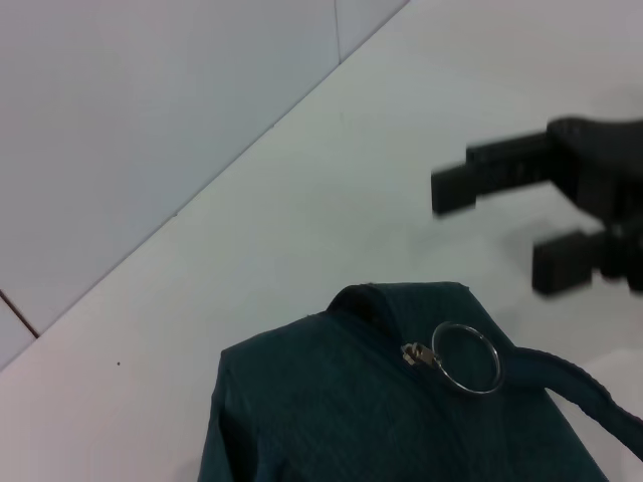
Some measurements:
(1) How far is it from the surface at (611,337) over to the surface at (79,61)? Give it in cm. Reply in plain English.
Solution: The distance of the surface at (611,337) from the surface at (79,61) is about 35.9 cm.
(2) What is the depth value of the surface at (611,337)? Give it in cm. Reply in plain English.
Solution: From the lens, the surface at (611,337) is about 37.3 cm away.
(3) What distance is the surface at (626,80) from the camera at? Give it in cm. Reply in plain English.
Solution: In camera coordinates, the surface at (626,80) has a depth of 52.7 cm.
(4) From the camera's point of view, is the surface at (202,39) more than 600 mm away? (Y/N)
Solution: N.
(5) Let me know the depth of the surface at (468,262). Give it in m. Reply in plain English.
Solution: The camera is separated from the surface at (468,262) by 0.420 m.
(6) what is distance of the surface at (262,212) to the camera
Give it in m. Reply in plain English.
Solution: Looking through the camera, the surface at (262,212) is about 0.470 m away.
